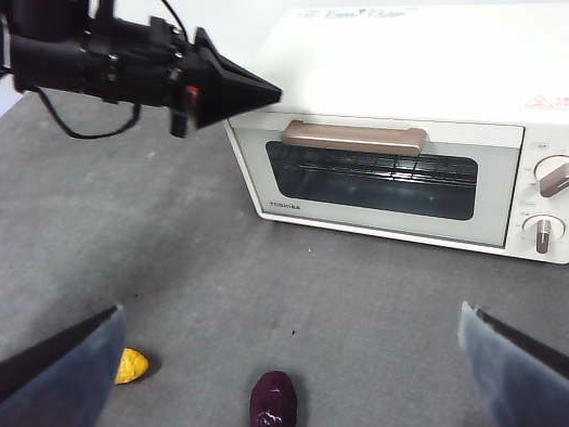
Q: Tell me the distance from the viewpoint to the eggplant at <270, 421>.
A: 17 inches
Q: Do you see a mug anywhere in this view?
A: No, there isn't one.
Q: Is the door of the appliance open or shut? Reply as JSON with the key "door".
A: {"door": "shut"}
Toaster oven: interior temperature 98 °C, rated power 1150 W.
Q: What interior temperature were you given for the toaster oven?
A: 98 °C
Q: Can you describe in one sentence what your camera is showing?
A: A white Toshiba toaster oven sits on a grey surface with a black robot gripper near it, and a dark purple vegetable-like object and a small yellow object lie in front.
